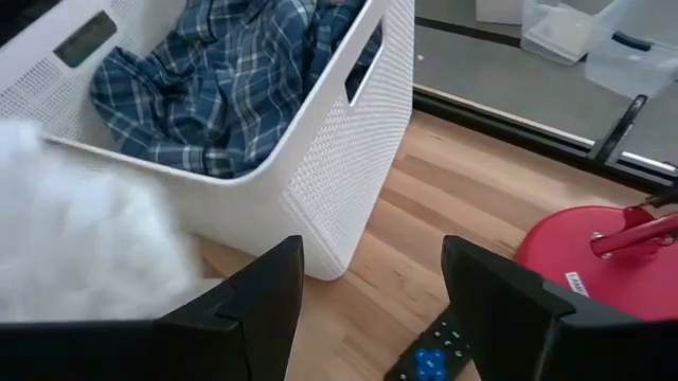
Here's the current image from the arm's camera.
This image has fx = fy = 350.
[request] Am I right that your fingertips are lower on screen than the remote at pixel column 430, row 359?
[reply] No.
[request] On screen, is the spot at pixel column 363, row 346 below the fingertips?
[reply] Yes.
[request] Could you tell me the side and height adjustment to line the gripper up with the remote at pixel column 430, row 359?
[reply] Along its own axes, the gripper should go toward the remote at pixel column 430, row 359 by 5.8 cm right and 17.4 cm down.
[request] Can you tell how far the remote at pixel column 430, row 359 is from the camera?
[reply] The depth of the remote at pixel column 430, row 359 is 28.4 cm.
